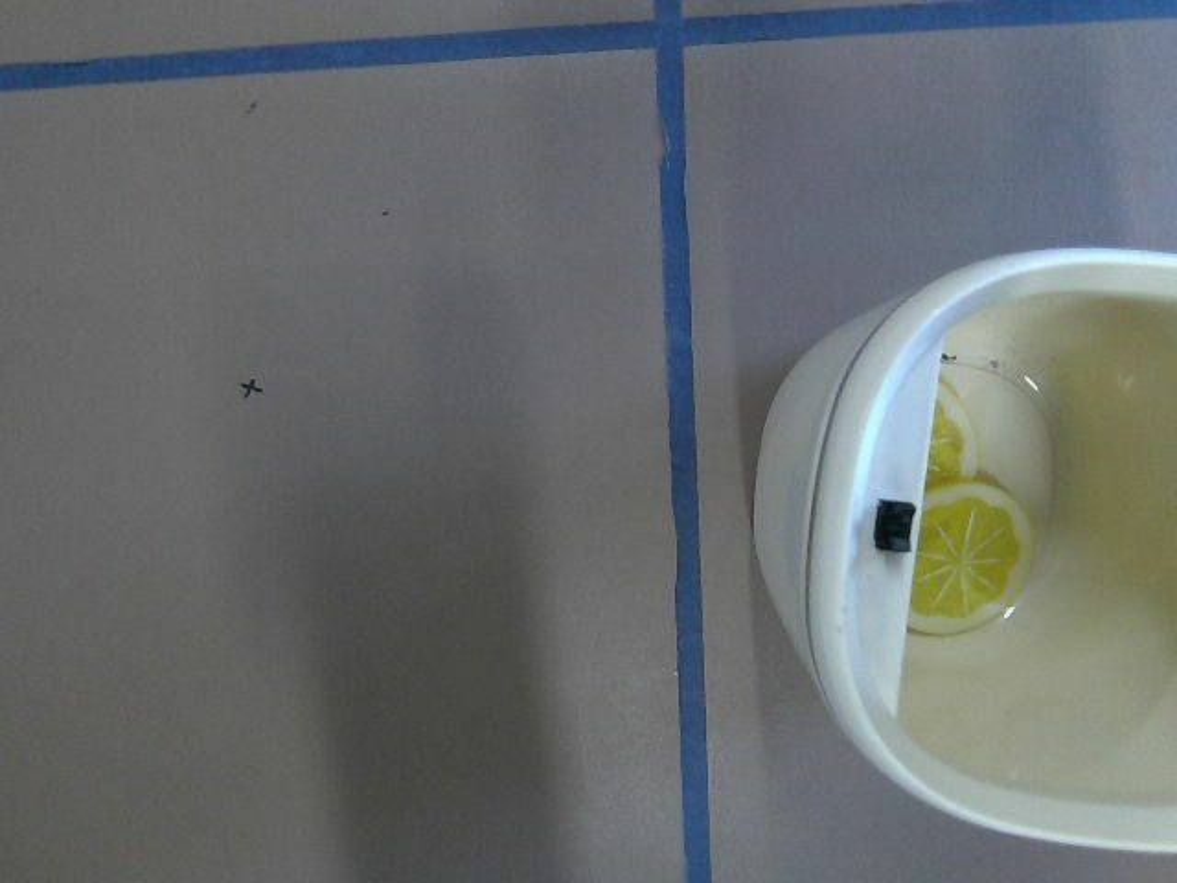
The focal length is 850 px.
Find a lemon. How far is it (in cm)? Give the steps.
Location: (975, 532)
Edges: (963, 630), (982, 484)
Apparent size = sqrt((982 - 963)**2 + (630 - 484)**2) = 147 px
Real size ~ 5.7 cm
Distance from the camera = focal length * real size / apparent size = 850 * 5.7 / 147 = 33.0 cm
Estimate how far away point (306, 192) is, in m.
0.33
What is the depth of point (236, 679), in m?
0.34
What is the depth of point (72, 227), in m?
0.33
